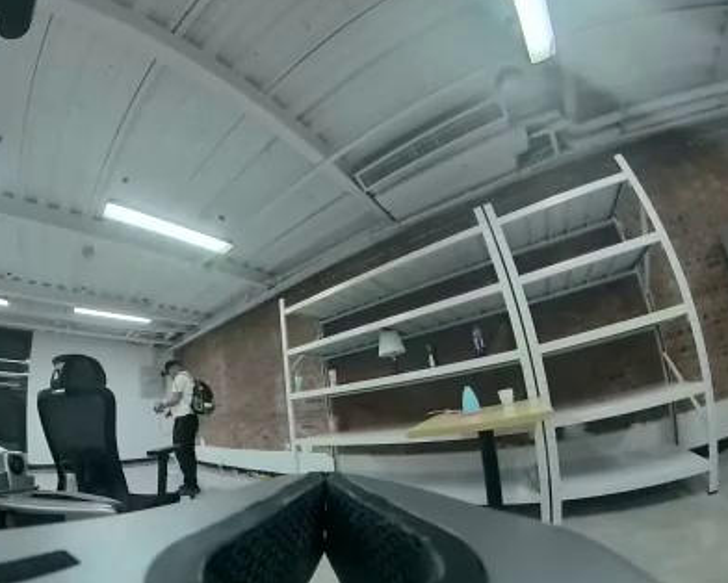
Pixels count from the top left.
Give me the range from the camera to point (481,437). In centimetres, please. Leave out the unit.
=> 120.3
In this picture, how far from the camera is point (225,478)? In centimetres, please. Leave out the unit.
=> 304.7
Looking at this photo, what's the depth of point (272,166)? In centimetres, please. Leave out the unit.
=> 228.8
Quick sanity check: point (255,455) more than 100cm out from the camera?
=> yes
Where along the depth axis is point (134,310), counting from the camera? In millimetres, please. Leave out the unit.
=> 3699
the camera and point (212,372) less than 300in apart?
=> yes
